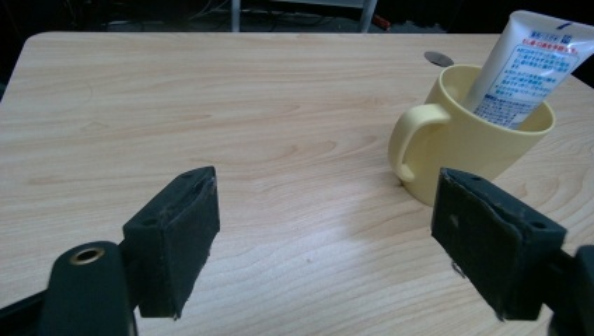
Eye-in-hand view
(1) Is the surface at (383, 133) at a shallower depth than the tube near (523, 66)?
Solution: no
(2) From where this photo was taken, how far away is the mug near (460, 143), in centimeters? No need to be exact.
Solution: 22 cm
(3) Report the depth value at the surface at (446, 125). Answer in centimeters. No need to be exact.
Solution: 22 cm
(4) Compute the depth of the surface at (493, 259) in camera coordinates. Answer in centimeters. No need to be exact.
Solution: 7 cm
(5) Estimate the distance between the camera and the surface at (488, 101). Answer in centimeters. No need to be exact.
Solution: 21 cm
